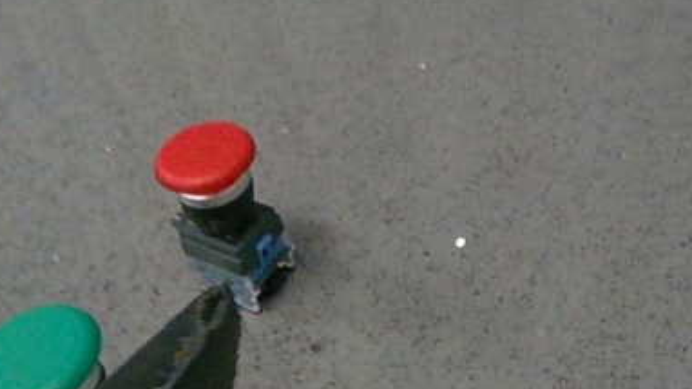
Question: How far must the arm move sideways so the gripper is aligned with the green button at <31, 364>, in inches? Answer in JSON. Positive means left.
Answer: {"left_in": 4.5}

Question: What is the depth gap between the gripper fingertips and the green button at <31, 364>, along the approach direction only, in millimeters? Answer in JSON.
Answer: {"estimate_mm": 66}

